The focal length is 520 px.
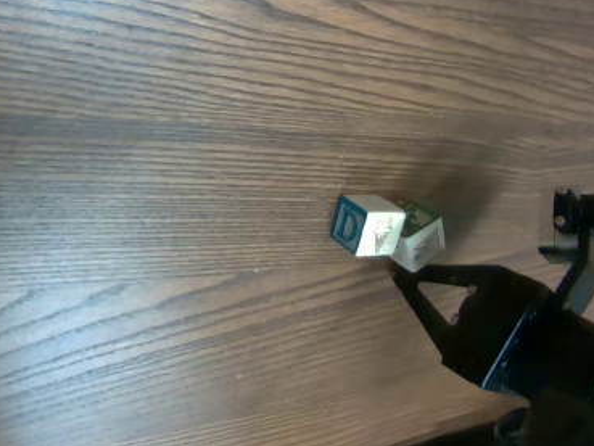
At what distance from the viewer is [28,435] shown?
0.29m

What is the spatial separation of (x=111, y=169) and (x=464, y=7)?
0.23 meters

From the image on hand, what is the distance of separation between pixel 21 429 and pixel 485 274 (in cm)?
29.0

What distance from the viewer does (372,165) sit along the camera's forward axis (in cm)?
33.9

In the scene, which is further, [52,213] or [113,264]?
[113,264]

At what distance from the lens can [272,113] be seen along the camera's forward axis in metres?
0.29

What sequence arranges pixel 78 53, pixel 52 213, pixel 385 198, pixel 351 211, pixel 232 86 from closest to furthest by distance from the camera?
1. pixel 78 53
2. pixel 52 213
3. pixel 232 86
4. pixel 351 211
5. pixel 385 198

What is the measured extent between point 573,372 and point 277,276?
0.559 ft

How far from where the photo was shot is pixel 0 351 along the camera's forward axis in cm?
26.1

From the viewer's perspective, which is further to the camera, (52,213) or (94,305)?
(94,305)

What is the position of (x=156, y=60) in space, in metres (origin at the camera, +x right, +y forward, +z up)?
(-0.067, 0.243, 0.077)

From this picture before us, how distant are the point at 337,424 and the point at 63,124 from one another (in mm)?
327

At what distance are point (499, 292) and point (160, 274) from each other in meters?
0.20

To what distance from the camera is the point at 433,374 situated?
1.563 ft

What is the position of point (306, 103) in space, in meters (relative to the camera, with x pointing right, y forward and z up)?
(0.005, 0.295, 0.066)

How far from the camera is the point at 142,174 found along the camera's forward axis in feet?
0.86

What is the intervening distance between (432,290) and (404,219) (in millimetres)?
112

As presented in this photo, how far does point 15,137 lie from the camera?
224mm

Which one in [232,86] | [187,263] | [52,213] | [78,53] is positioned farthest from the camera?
[187,263]

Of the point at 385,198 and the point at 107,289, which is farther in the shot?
the point at 385,198

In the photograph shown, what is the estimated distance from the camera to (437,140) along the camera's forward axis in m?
0.36

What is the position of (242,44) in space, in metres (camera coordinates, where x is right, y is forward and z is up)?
(-0.028, 0.262, 0.090)

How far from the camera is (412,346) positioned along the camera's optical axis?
1.451 ft
